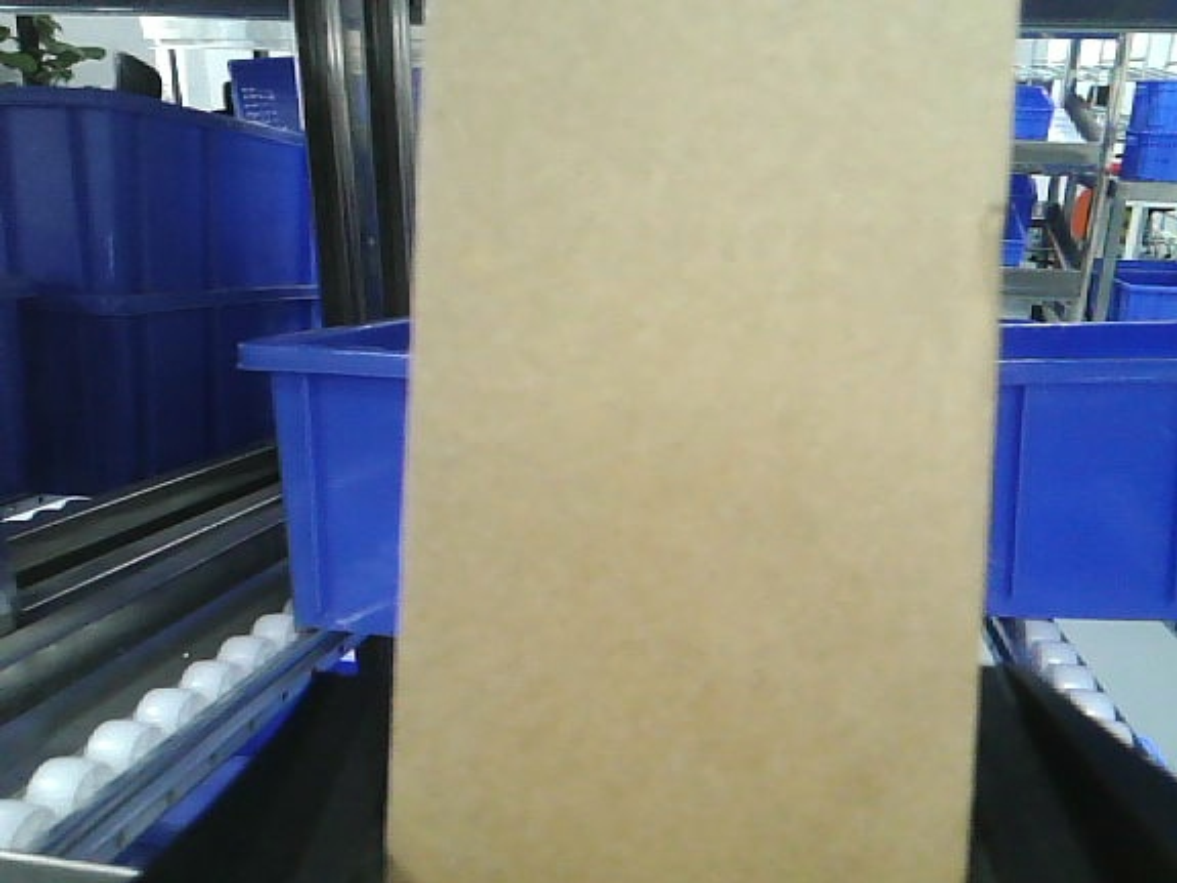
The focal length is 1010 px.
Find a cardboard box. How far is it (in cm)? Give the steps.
Position in the image: (707, 453)
Edge pixels: (405, 476), (990, 505)
Apparent span = sqrt((990 - 405)^2 + (505 - 476)^2) = 586 px
Actual span: about 4.6 cm
Distance from the camera = focal length * actual span / apparent span = 1010 * 4.6 / 586 = 7.9 cm
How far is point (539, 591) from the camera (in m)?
0.08
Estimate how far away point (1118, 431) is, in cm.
60.0
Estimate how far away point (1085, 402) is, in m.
0.60
